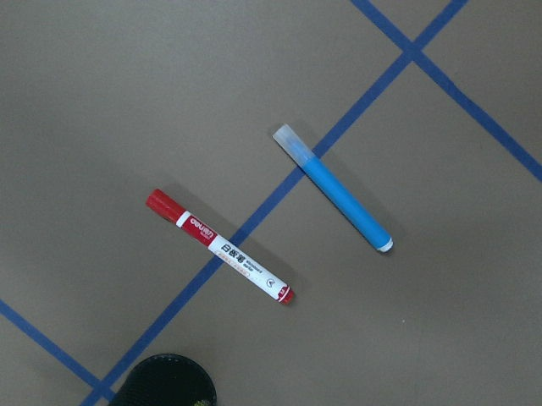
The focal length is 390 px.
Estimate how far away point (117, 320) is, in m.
0.335
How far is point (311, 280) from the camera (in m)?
0.330
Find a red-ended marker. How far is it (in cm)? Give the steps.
Location: (158, 200)
Endpoints: (149, 195), (290, 299)
Apparent span = sqrt((290 - 149)**2 + (299 - 195)**2) = 175 px
Real span ~ 14.3 cm
Distance from the camera = focal length * real span / apparent span = 390 * 14.3 / 175 = 31.9 cm
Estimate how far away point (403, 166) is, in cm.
31.7
